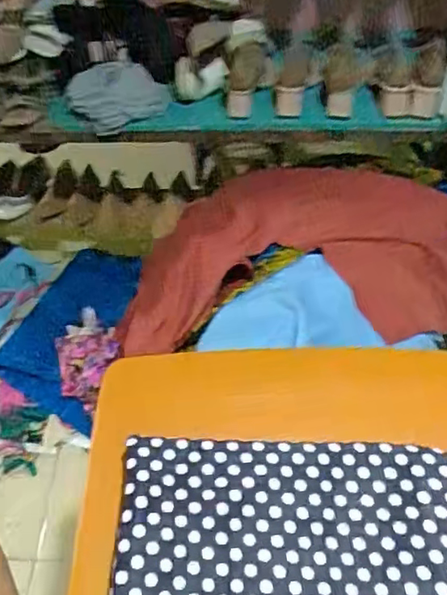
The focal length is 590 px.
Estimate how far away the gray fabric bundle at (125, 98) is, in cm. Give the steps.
Edge pixels: (70, 110), (153, 78)
Actual size ≈ 19.3 cm
Size in the image = √((153 − 70)² + (110 − 78)²) = 89 px
Distance = focal length × actual size / size in the image = 590 × 19.3 / 89 = 127.9 cm
